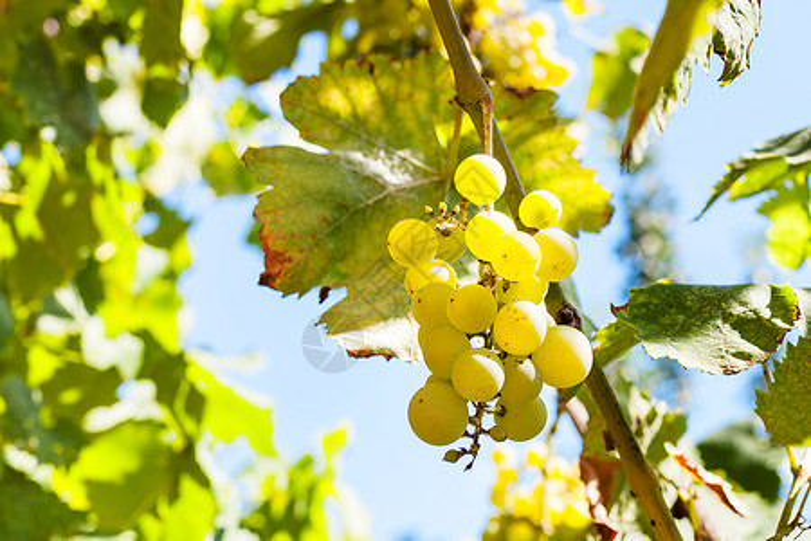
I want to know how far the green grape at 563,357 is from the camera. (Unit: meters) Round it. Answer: 0.27 meters
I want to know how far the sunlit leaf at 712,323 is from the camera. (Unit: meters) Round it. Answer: 0.29 meters
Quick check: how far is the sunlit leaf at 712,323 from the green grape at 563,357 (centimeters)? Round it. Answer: 4 centimeters
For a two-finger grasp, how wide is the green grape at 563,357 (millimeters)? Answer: 15 millimeters
